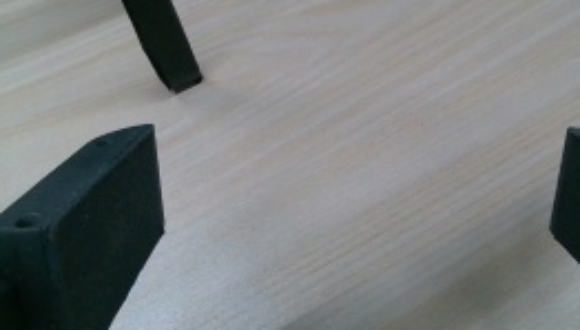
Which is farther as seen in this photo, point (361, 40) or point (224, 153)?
point (361, 40)

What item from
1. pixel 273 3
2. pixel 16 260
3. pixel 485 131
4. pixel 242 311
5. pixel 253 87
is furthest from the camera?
pixel 273 3

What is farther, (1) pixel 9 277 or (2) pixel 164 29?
(2) pixel 164 29

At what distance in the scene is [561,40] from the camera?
0.677ft

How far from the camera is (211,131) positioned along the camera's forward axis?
213mm

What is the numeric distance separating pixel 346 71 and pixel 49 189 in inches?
6.36

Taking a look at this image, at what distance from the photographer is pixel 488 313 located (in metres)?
0.145

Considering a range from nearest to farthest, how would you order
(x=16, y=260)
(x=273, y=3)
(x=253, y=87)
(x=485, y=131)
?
(x=16, y=260) < (x=485, y=131) < (x=253, y=87) < (x=273, y=3)

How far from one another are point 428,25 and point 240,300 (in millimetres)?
156

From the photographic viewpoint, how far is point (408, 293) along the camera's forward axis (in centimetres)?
15.3

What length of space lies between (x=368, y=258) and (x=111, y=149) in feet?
0.324

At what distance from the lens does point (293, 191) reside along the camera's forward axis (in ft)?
0.606

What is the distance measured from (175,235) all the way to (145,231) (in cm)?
8.5

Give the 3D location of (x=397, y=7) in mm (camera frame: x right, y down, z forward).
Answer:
(56, -82, 242)

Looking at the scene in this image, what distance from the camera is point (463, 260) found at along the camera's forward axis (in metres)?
0.156

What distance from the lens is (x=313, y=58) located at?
0.230 m

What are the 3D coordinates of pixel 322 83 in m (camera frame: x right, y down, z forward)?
(0.015, -0.038, 0.218)

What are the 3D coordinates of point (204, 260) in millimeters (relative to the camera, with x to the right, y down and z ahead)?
(-30, 33, 174)

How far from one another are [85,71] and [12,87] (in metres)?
0.041

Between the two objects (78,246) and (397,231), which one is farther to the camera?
(397,231)

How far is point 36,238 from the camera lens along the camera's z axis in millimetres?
69

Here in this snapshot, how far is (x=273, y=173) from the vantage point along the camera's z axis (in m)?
0.192

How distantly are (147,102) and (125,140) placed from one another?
0.143 m
